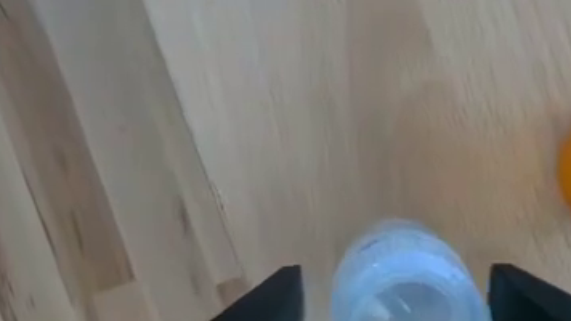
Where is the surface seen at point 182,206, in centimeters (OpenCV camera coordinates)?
(-6.0, 2.8, 31.8)

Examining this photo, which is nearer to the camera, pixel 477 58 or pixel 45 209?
pixel 477 58

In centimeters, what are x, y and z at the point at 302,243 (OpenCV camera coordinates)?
(0.6, 2.6, 16.0)

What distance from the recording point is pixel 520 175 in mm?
150

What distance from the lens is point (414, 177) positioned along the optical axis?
0.15m

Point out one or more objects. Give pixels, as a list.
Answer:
- clear vial (411, 313)

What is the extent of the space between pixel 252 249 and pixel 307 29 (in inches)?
2.73

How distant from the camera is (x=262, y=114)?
163mm

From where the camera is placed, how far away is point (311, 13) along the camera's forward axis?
0.526 feet

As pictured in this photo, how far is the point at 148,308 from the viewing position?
0.32 meters

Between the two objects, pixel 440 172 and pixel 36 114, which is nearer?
pixel 440 172

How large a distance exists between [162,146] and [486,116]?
0.21m

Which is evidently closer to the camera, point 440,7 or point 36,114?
point 440,7

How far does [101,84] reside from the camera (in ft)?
1.07

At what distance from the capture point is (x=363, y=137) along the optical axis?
0.16 meters

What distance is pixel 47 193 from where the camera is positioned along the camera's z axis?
330mm

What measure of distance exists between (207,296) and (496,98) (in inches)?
8.70

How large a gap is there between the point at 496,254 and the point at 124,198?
235mm
